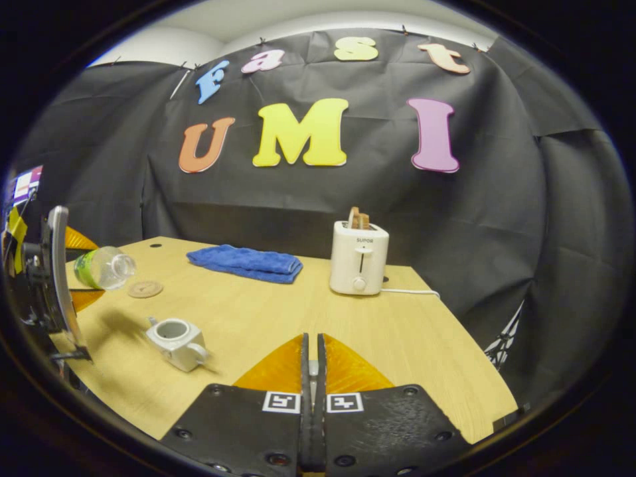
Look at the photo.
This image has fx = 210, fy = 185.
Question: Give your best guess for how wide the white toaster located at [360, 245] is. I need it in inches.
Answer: 5.0

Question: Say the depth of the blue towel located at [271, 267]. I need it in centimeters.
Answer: 58.0

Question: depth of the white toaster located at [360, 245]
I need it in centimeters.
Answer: 45.9

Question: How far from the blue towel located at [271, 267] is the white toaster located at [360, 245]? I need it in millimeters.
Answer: 262

